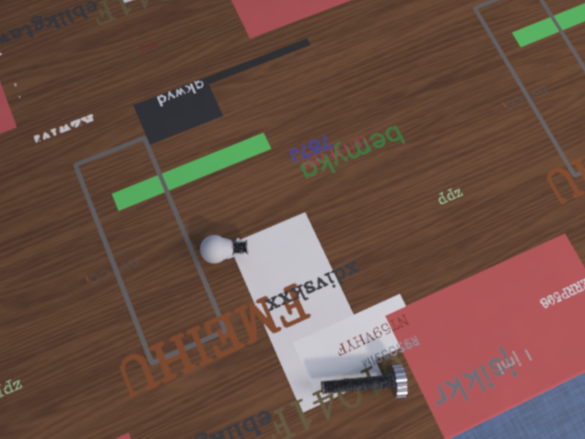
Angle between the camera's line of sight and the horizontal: 75 degrees
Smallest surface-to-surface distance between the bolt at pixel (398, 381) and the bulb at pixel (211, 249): 4.2 inches
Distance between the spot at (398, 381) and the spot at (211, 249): 6.4 inches
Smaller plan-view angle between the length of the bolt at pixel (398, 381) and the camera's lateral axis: 6 degrees
